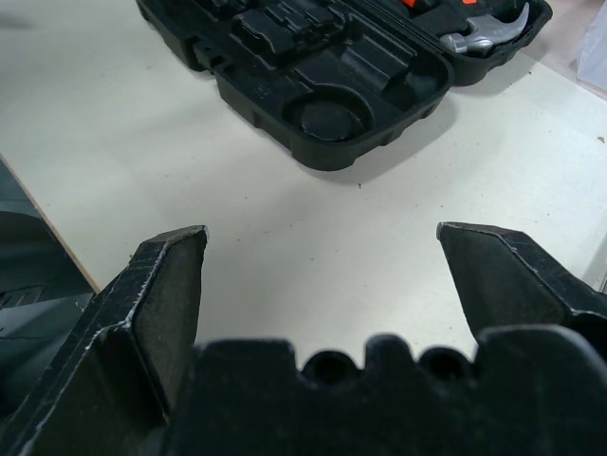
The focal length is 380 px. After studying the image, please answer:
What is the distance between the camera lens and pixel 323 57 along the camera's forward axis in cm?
27.0

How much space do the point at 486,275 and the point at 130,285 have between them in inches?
2.80

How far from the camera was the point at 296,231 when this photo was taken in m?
0.21

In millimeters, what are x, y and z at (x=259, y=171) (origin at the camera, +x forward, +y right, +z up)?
(228, -25, 33)

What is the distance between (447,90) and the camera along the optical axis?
10.19 inches

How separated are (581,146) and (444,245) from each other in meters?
0.24

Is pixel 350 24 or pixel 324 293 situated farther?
pixel 350 24

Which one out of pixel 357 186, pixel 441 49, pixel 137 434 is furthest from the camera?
pixel 441 49

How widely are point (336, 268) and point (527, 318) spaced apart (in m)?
0.13

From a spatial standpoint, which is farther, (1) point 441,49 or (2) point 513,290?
(1) point 441,49

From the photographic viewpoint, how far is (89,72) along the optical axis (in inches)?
10.21

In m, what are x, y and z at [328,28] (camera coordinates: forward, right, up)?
(0.291, 0.021, 0.154)

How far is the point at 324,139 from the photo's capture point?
23.3 centimetres

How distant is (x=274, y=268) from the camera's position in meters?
0.19

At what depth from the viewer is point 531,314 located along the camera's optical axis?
0.216ft

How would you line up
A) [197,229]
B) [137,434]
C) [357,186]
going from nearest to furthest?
[137,434], [197,229], [357,186]

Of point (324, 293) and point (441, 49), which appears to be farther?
point (441, 49)

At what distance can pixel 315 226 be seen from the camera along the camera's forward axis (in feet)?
0.69

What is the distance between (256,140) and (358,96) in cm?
7.4

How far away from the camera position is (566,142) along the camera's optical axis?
268 millimetres

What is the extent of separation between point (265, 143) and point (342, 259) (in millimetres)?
92

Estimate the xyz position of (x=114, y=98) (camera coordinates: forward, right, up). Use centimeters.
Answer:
(24.9, -12.5, 8.5)

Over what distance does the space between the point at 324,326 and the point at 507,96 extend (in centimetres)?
23.8
